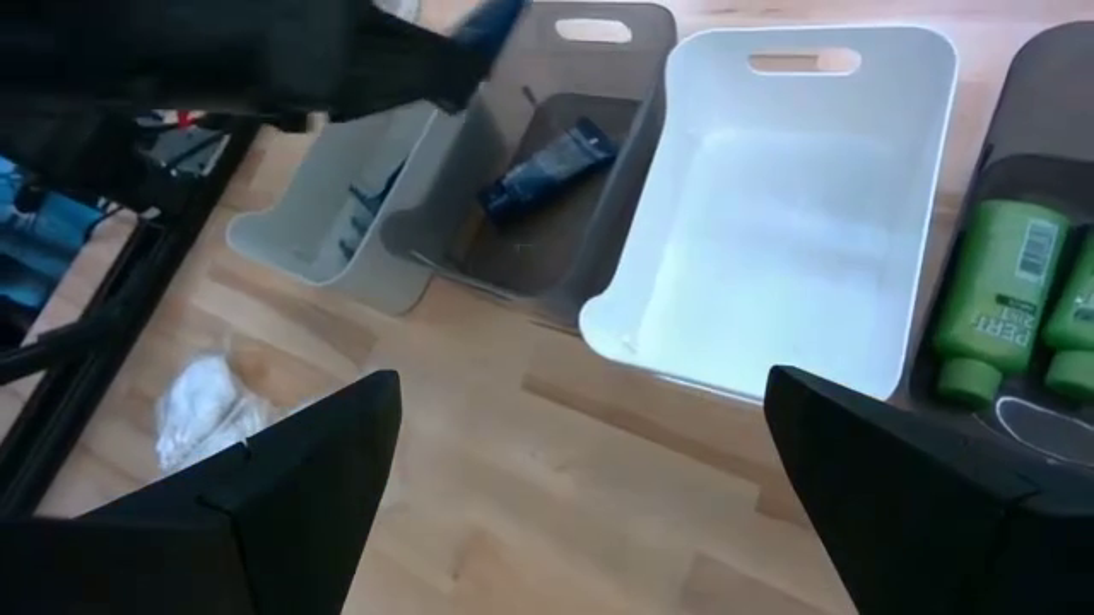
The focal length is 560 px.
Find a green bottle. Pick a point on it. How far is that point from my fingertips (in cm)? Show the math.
Where the fingertips would meet: pixel (598, 399), depth ≈ 10.9 cm
Green bottle: pixel (994, 308), depth ≈ 25.5 cm
Ahead = object depth - fingertip depth = 25.5 - 10.9 = 14.6 cm
Right of the fingertips ≈ 19.7 cm
Down from the fingertips ≈ -1.7 cm
Total distance = √(ahead² + right² + down²) = √(14.6² + 19.7² + (-1.7)²) = 24.6 cm
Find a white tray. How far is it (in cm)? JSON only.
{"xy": [764, 281], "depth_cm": 32.8}
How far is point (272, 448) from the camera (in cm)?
7.3
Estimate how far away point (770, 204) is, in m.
0.344
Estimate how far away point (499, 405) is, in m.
0.368
